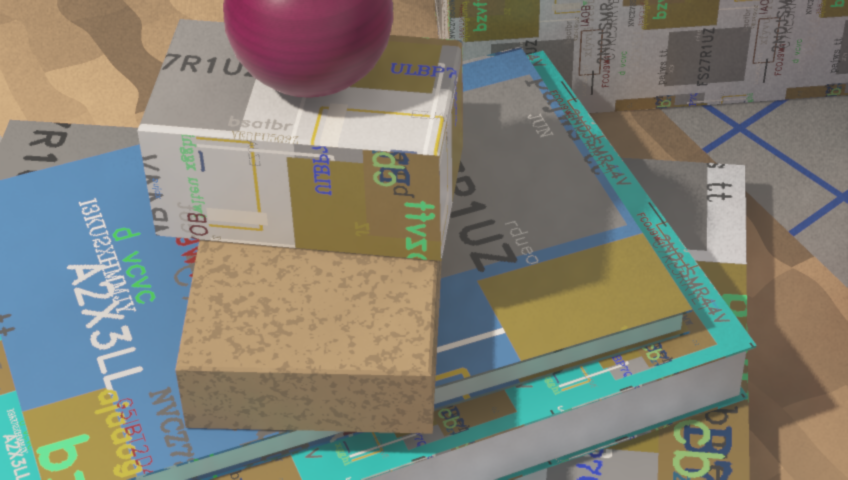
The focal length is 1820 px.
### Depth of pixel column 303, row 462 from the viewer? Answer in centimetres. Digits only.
47.8

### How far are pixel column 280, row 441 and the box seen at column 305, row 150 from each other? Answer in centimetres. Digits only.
7.8

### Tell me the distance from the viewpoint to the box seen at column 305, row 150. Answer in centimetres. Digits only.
45.8

